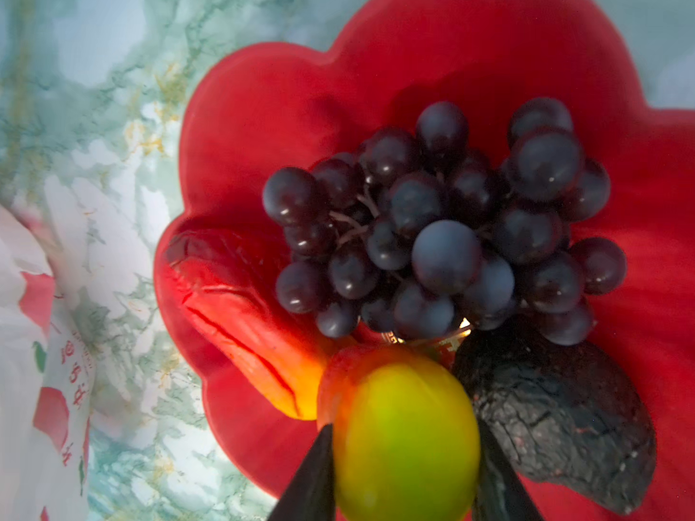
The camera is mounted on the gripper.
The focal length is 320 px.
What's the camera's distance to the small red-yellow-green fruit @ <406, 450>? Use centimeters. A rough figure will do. Looks like 7 cm.
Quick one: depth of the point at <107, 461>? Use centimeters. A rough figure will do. Close to 39 cm.
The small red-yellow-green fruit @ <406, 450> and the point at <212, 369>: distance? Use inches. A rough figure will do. Estimated: 6 in.
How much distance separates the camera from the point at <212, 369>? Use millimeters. 182 mm or so.
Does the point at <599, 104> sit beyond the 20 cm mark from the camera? no
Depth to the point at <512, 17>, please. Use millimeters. Around 79 mm.
